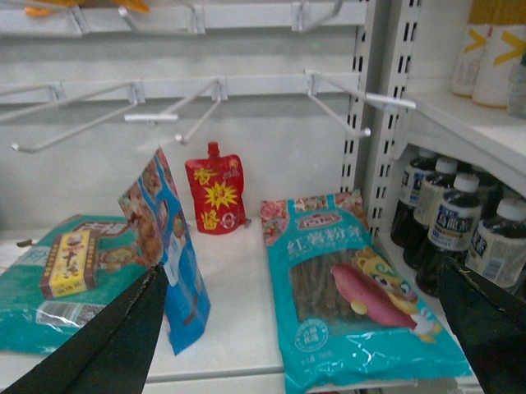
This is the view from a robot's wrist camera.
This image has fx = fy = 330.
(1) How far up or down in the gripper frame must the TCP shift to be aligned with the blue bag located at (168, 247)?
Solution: Down by 154 millimetres.
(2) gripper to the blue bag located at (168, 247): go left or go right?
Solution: Left.
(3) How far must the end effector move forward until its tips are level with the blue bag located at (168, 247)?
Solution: 215 millimetres.
